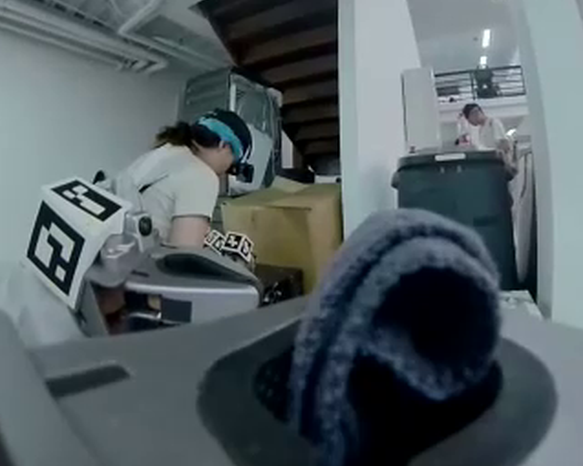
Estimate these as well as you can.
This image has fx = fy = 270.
distance camera the point at (331, 92)
a: 2.32 metres b: 0.27 metres c: 0.55 metres d: 1.13 metres
a
Say the depth of the point at (328, 57).
a: 1.14 metres b: 0.34 metres c: 2.08 metres d: 0.62 metres
c
Tell which is farther away: the point at (196, 55) or the point at (532, 189).
a: the point at (532, 189) b: the point at (196, 55)
b
1 metre: is the point at (313, 190) farther than that from the camera?
a: Yes b: No
a
what is distance of the point at (172, 77) to the camera
a: 12.35 metres b: 7.93 metres c: 3.27 metres d: 5.09 metres
c
